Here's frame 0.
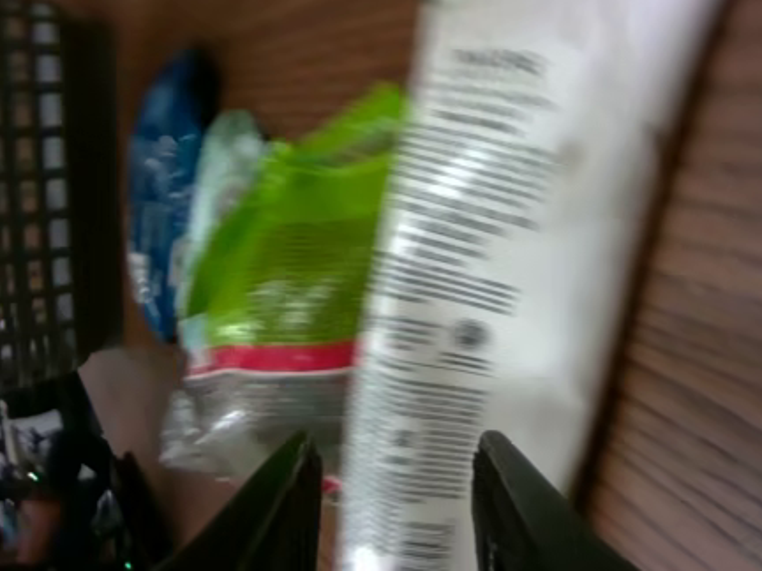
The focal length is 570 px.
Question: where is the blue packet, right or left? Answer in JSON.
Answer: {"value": "left"}

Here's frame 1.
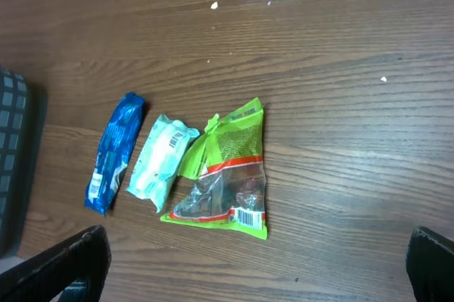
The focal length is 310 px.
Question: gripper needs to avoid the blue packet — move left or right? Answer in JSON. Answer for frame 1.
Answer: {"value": "right"}

